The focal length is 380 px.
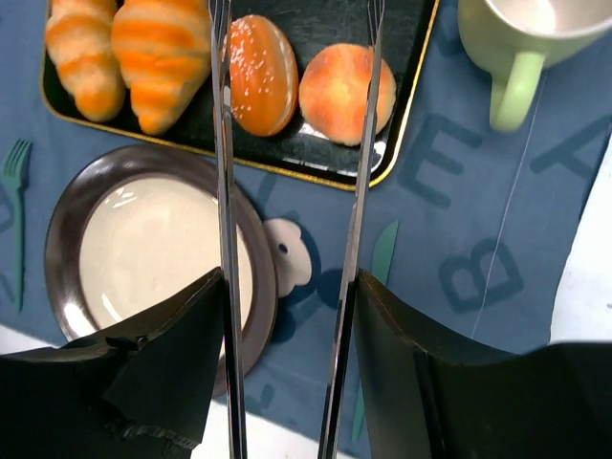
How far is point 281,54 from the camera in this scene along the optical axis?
0.259 metres

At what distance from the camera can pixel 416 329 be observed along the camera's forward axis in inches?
3.42

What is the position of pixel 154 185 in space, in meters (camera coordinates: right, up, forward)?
(-0.128, 0.042, 0.316)

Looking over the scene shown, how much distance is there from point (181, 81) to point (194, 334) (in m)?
0.237

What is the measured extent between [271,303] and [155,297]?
12.1 centimetres

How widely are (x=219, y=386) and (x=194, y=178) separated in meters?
0.178

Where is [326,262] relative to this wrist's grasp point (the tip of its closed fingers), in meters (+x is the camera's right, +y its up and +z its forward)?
(0.022, -0.005, 0.149)

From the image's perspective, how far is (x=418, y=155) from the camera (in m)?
0.271

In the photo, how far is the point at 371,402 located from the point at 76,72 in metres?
0.329

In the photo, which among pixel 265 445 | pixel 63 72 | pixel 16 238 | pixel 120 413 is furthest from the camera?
pixel 16 238

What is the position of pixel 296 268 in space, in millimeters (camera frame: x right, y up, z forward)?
(-8, -27, 305)

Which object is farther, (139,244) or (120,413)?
(139,244)

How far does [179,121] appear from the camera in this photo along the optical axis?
314 millimetres

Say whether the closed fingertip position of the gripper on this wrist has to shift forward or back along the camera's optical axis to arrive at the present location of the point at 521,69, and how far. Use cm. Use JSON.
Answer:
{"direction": "forward", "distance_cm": 3.1}

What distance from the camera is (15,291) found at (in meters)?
0.389

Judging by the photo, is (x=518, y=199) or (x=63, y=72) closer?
(x=518, y=199)

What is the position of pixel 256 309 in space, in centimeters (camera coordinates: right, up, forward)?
(-3.9, -5.9, 29.7)

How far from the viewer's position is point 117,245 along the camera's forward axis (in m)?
0.340

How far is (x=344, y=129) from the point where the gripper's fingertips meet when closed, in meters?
0.141

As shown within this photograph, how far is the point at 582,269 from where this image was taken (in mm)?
260

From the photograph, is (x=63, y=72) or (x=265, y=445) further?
(x=265, y=445)

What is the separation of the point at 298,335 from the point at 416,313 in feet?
0.747

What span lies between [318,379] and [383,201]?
0.158 m

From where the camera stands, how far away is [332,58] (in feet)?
0.812

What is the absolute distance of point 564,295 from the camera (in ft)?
0.870

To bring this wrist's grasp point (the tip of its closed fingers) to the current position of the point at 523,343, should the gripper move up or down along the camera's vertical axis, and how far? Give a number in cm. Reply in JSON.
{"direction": "down", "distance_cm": 6.3}

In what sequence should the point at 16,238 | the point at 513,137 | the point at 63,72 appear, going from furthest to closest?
the point at 16,238
the point at 63,72
the point at 513,137
